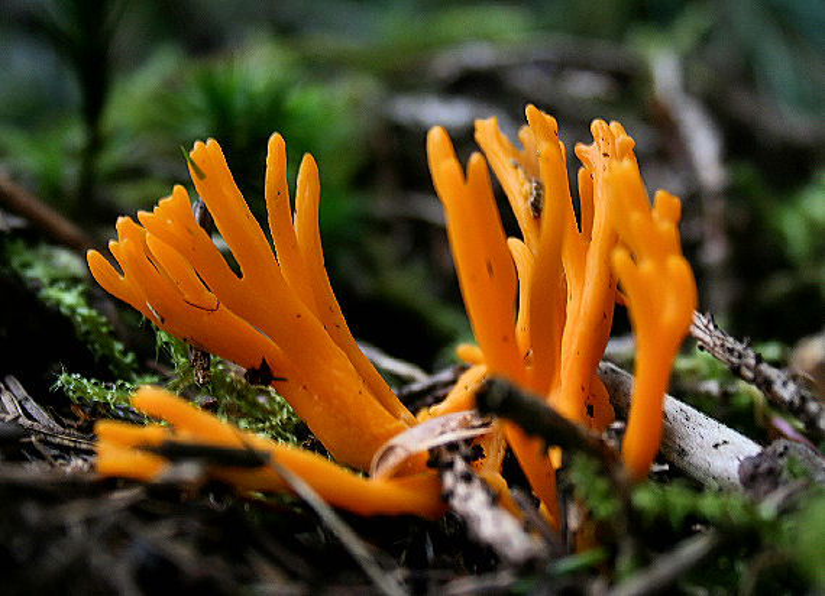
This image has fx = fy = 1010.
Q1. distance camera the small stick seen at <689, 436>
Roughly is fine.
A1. 12cm

